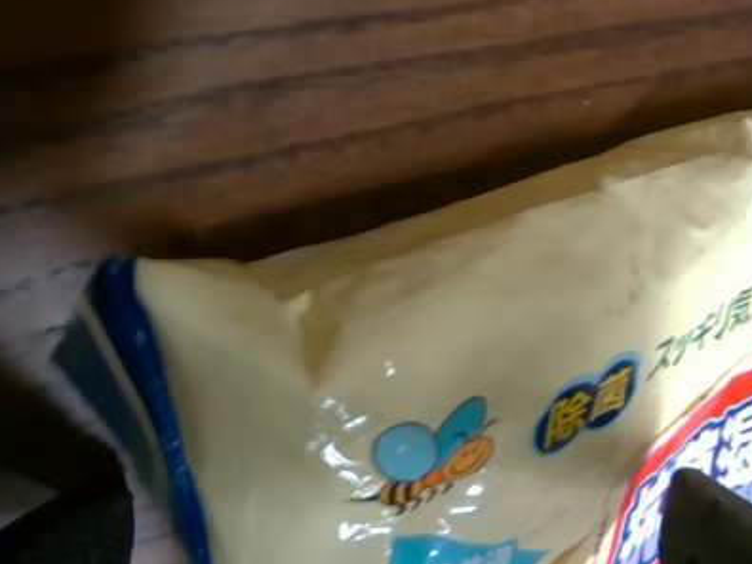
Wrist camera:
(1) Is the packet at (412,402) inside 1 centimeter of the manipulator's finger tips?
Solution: Nope
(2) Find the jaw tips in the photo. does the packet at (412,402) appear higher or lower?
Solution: Higher
